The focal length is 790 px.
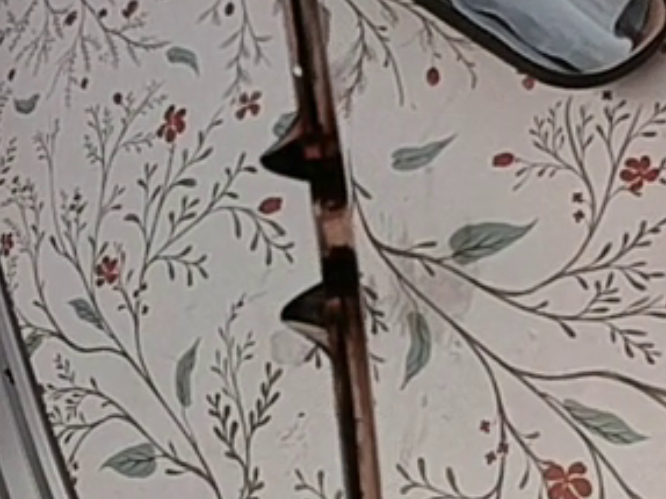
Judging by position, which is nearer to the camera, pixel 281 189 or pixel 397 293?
pixel 397 293

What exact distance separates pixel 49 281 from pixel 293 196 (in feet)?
0.494

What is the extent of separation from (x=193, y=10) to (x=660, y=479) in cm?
31.3

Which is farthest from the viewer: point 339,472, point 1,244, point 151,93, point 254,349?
point 1,244

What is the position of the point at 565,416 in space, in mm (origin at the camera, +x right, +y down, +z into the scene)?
(73, 53, 238)

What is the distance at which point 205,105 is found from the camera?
1.200 ft

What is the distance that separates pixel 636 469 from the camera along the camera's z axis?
0.727 ft

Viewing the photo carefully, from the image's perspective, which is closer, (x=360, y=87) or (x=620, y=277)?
(x=620, y=277)

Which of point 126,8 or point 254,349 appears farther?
point 126,8

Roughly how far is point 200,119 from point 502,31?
0.523ft

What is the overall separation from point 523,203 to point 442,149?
0.040 m

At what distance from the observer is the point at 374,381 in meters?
0.277

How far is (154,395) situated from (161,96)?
0.150 metres

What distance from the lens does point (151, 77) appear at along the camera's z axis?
0.394 m

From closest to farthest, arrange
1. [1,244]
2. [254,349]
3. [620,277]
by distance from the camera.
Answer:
[620,277], [254,349], [1,244]

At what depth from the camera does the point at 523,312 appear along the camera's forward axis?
256mm

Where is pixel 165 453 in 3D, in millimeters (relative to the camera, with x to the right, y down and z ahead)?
(-69, 84, 316)

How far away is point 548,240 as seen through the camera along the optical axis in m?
0.259

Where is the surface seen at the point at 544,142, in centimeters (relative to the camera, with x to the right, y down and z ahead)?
(7.4, -3.7, 27.1)

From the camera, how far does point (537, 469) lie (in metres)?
0.238

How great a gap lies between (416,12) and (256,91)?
82 mm

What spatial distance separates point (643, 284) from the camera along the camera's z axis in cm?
23.8

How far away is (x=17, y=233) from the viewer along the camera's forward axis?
0.416 meters
